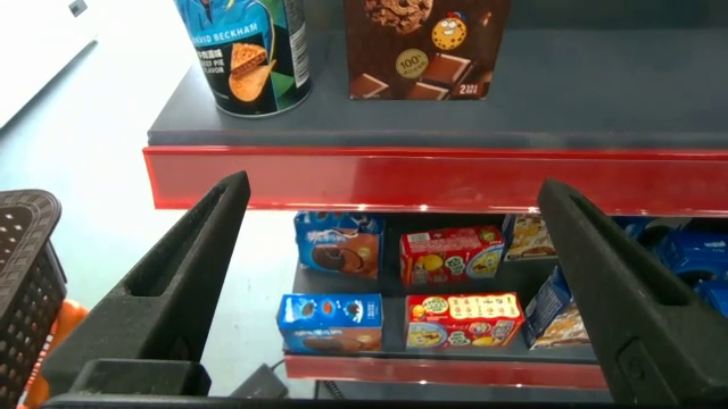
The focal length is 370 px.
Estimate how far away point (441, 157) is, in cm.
20.8
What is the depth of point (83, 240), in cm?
130.6
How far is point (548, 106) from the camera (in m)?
0.223
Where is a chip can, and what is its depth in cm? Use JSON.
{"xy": [245, 51], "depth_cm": 19.8}
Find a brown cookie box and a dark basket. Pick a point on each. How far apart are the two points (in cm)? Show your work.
Brown cookie box: pixel (423, 46), depth ≈ 20.5 cm
Dark basket: pixel (29, 284), depth ≈ 25.1 cm
Difference across the image ≈ 29.7 cm
Depth difference = 25.1 − 20.5 = 4.6 cm
Total distance = √(difference across the image² + depth difference²) = √(29.7² + 4.6²) = 30.1 cm
